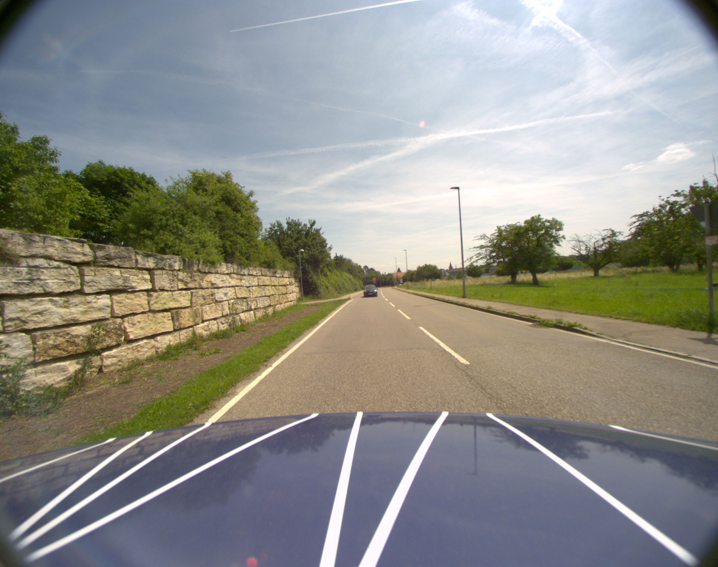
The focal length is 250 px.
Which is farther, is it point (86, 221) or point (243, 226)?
point (243, 226)

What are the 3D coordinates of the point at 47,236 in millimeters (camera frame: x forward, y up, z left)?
(5062, 999, 6286)

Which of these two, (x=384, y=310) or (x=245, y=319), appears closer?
(x=245, y=319)

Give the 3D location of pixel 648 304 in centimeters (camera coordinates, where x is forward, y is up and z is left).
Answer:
(956, -69, -1093)

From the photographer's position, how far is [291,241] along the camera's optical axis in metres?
25.1

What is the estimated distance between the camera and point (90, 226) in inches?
340

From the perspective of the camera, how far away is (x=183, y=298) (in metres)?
7.09

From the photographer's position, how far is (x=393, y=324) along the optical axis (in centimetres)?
1030

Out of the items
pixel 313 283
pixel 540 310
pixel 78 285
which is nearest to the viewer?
pixel 78 285

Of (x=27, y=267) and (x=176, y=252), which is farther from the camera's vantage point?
(x=176, y=252)

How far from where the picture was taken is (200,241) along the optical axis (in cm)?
839

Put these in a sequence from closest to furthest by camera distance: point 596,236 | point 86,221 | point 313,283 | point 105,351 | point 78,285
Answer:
point 78,285, point 105,351, point 86,221, point 313,283, point 596,236

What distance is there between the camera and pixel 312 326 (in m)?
9.90

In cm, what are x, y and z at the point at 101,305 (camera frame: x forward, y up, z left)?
(488, -38, 501)

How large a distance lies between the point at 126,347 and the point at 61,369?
1.05m

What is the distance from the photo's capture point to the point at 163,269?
254 inches

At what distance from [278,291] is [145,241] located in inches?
311

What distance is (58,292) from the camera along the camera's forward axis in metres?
4.21

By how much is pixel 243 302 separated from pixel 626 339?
12223 millimetres

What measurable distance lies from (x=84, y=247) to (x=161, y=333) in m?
2.40

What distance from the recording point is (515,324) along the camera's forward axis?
360 inches

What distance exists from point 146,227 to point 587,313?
14.6 metres

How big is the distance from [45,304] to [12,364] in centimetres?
95
